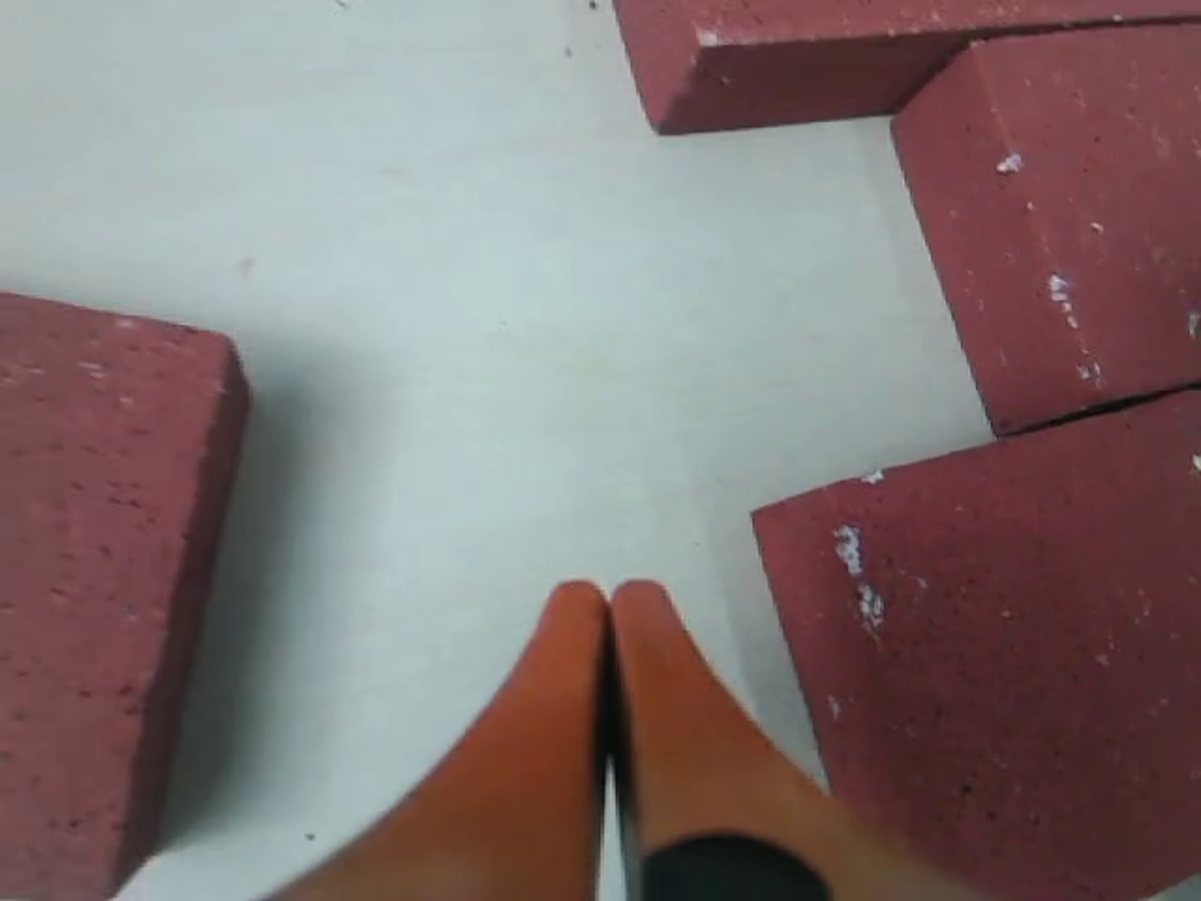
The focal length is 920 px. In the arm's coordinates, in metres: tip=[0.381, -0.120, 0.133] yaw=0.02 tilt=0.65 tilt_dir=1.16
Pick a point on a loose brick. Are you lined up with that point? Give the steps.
Loose brick: at (94, 565)
Going straight down, the gripper lands at: (443, 634)
Error right in the picture ≈ -0.080 m
Error up in the picture ≈ 0.016 m
Picture right, in the arm's axes = (cos(yaw), sin(yaw)) = (cos(0.02), sin(0.02)) = (1.000, 0.020)
Picture up, in the arm's axes = (-sin(yaw), cos(yaw)) = (-0.020, 1.000)
Move = error right * picture right + error up * picture up = -0.080 * (1.000, 0.020) + 0.016 * (-0.020, 1.000) = (-0.080, 0.014) m
Goal = tip + move = (0.381, -0.120) + (-0.080, 0.014) = (0.301, -0.106) m
Length of the move = sqrt((-0.080)^2 + 0.014^2) = 0.081 m
Lined up (within 0.02 m)? 0.081 >= 0.02, so no
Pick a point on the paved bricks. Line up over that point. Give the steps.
Paved bricks: at (1014, 657)
Going straight down, the gripper lands at: (443, 634)
Error right in the picture ≈ 0.140 m
Error up in the picture ≈ -0.005 m
Picture right, in the arm's axes = (cos(yaw), sin(yaw)) = (cos(0.02), sin(0.02)) = (1.000, 0.020)
Picture up, in the arm's axes = (-sin(yaw), cos(yaw)) = (-0.020, 1.000)
Move = error right * picture right + error up * picture up = 0.140 * (1.000, 0.020) + (-0.005) * (-0.020, 1.000) = (0.140, -0.002) m
Goal = tip + move = (0.381, -0.120) + (0.140, -0.002) = (0.521, -0.122) m
Length of the move = sqrt(0.140^2 + (-0.002)^2) = 0.140 m
Lined up already (within 0.02 m)? 0.140 >= 0.02, so no
